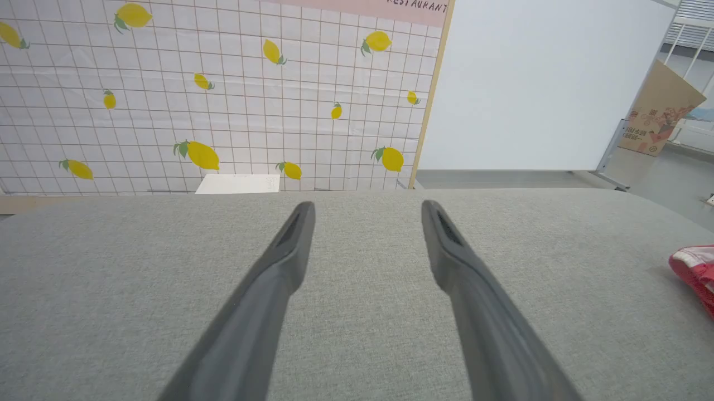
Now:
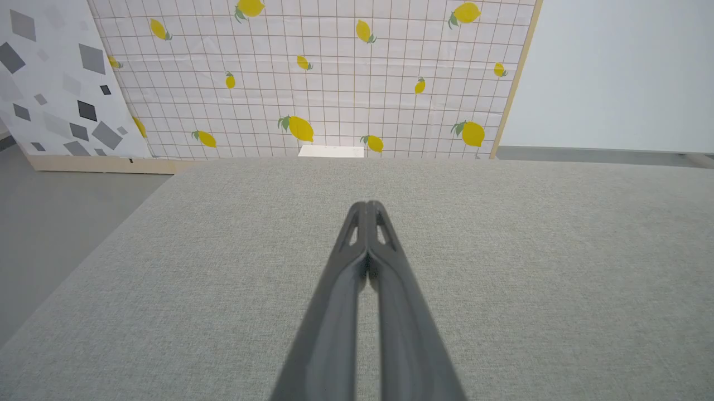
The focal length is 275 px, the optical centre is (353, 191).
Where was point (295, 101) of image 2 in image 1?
[194, 124]
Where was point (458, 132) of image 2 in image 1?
[378, 158]
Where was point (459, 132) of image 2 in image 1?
[379, 157]
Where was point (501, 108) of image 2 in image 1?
[416, 134]
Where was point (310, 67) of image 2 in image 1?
[211, 86]
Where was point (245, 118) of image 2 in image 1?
[131, 144]
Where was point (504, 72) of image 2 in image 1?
[417, 100]
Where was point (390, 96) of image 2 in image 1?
[305, 121]
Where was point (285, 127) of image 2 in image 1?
[183, 153]
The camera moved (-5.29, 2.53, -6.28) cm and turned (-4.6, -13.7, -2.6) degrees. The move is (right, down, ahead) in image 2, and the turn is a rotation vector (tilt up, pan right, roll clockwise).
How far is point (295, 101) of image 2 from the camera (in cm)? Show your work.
Match in image 1: (194, 124)
Lens distortion: small
Corrected for the turn = (194, 124) rotated by (4.6, 13.7, 2.6) degrees = (273, 103)
Disparity in x = 273 - 295 = -22 px
Pixels from centre = 273 - 353 = -80 px
Depth = (focal length * move right - pixels from centre * move ahead) / disparity = (275 * (-5.29) - (-80) * (-6.28)) / (-22) = (-1454.75 - 502.4) / (-22) = -1957.15 / (-22) = 89.0 cm
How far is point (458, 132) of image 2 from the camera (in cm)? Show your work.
Match in image 1: (378, 158)
Lens distortion: small
Corrected for the turn = (378, 158) rotated by (4.6, 13.7, 2.6) degrees = (450, 136)
Disparity in x = 450 - 458 = -8 px, too small to triangulate
Depth by eye: about 93.9 cm
